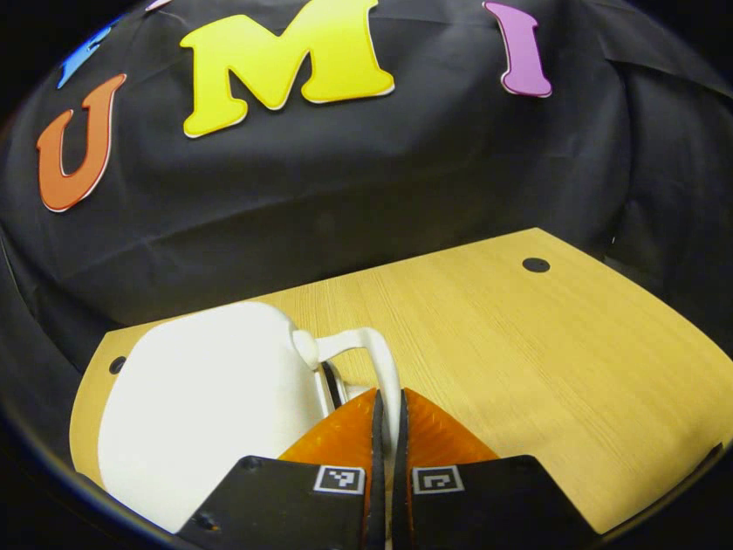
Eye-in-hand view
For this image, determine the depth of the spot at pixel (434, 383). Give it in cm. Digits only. 28.5
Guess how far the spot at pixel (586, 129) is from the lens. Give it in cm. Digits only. 42.2
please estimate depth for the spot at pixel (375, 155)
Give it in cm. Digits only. 41.1
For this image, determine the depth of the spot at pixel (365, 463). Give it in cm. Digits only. 7.3
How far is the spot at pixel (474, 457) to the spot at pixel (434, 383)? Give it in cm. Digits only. 22.9
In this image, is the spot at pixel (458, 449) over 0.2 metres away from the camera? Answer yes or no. no
